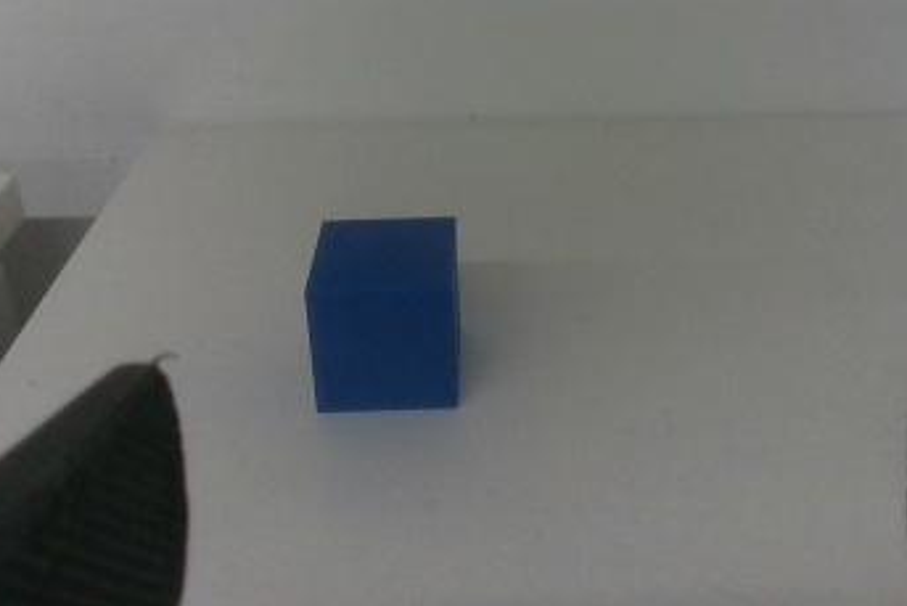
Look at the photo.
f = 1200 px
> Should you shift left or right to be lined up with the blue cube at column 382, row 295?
Left
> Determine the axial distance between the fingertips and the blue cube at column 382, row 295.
Around 256 mm
